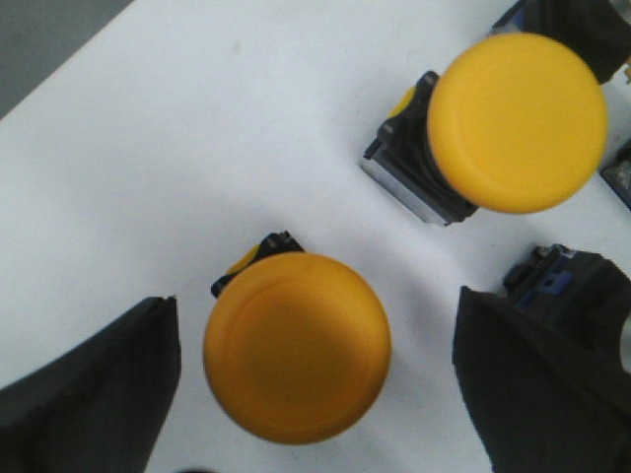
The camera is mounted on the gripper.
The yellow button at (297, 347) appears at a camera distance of 10 cm.
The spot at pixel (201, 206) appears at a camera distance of 17 cm.
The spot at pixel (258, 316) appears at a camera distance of 10 cm.
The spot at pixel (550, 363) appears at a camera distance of 8 cm.
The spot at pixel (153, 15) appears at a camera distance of 17 cm.
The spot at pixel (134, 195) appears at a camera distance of 17 cm.
